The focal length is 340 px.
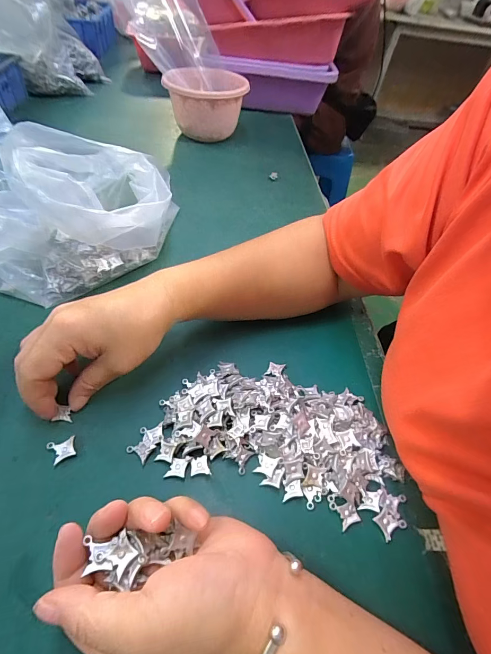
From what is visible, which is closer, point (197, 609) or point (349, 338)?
point (197, 609)

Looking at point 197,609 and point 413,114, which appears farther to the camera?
point 413,114

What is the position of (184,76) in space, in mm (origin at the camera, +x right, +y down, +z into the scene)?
(-113, -462, 617)

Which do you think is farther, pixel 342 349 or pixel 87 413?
pixel 342 349

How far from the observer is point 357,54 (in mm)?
954

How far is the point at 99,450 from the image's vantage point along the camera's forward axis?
0.25 m

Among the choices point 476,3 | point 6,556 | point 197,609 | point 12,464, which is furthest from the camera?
point 476,3

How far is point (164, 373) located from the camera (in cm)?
29.5

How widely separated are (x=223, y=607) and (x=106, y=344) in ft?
0.55

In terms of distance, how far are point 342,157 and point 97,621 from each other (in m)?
1.37

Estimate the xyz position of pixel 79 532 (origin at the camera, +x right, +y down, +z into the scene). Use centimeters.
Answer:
(-8.9, 11.0, 18.0)

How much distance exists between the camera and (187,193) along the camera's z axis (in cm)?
49.5

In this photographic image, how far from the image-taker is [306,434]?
10.04 inches

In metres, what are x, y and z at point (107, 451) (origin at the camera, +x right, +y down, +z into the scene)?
(-0.103, 0.093, 0.250)

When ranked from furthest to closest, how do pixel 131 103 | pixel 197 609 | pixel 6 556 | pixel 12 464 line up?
pixel 131 103
pixel 12 464
pixel 6 556
pixel 197 609

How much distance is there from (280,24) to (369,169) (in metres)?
1.67

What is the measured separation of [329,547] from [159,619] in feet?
0.41

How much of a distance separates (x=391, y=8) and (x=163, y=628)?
2352mm

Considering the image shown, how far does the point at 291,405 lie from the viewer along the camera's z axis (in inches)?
10.62

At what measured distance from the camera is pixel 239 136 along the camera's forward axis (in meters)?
0.66

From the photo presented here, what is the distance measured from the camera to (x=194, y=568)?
159 mm

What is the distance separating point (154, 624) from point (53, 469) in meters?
0.14

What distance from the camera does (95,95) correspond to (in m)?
0.74
